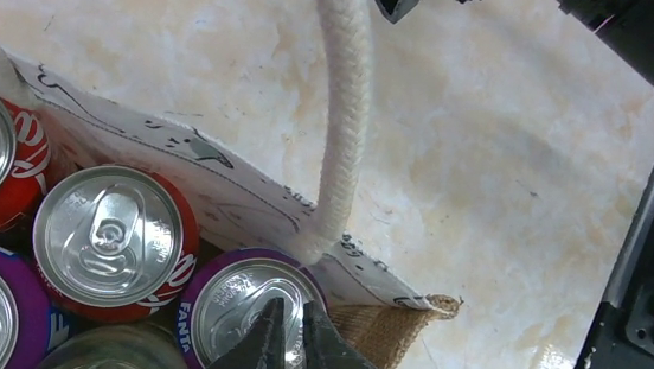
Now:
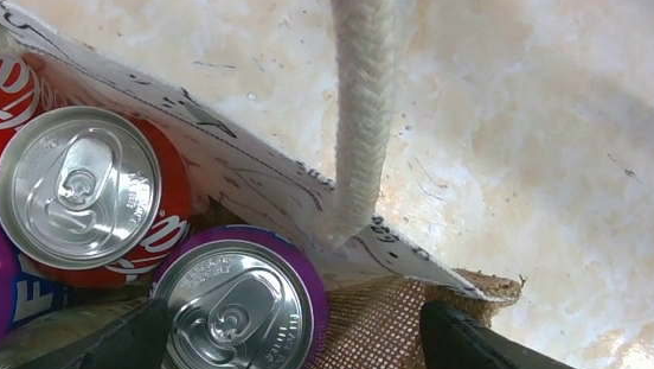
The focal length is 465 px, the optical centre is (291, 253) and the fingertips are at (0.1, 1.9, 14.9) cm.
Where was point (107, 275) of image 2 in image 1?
[134, 311]
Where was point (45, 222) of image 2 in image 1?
[80, 267]
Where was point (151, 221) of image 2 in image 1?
[175, 261]
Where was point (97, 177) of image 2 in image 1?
[126, 226]
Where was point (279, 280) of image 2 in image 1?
[294, 287]
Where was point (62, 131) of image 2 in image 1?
[89, 186]
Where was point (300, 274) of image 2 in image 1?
[311, 280]
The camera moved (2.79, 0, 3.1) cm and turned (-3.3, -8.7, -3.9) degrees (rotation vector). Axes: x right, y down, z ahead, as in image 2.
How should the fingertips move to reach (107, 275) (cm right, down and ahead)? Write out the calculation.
Same point in image 1: (134, 311)
Lens distortion: small
Corrected for the turn = (134, 311) rotated by (3.3, 8.7, 3.9) degrees = (207, 274)
Shift in x = 207 - 107 = 100 px
Pixels from centre = 207 - 291 = -84 px
Depth = (focal length · move right - pixels from centre · move ahead) / shift = (465 · 2.79 - (-84) · 3.1) / 100 = (1297.35 - (-260.4)) / 100 = 1557.75 / 100 = 15.6 cm
Right of the camera = (x - centre x) · depth / focal length = (107 - 291) · 15.6 / 465 = -6.2 cm
Down from the camera = (y - centre y) · depth / focal length = (275 - 253) · 15.6 / 465 = 0.7 cm
From the fingertips = (right, down, depth) - fingertips = (-6.2, 0.7, 15.6) - (0.1, 1.9, 14.9) = (-6.3, -1.2, 0.7) cm
Is that point where the fingertips would close? no
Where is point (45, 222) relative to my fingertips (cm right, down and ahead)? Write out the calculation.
Same point in image 1: (80, 267)
Lens distortion: small
Corrected for the turn = (80, 267) rotated by (3.3, 8.7, 3.9) degrees = (161, 229)
Shift in x = 161 - 45 = 116 px
Pixels from centre = 161 - 291 = -130 px
Depth = (focal length · move right - pixels from centre · move ahead) / shift = (465 · 2.79 - (-130) · 3.1) / 116 = (1297.35 - (-403)) / 116 = 1700.35 / 116 = 14.7 cm
Right of the camera = (x - centre x) · depth / focal length = (45 - 291) · 14.7 / 465 = -7.8 cm
Down from the camera = (y - centre y) · depth / focal length = (222 - 253) · 14.7 / 465 = -1.0 cm
From the fingertips = (right, down, depth) - fingertips = (-7.8, -1.0, 14.7) - (0.1, 1.9, 14.9) = (-7.9, -2.9, -0.2) cm
Is that point where the fingertips would close? no
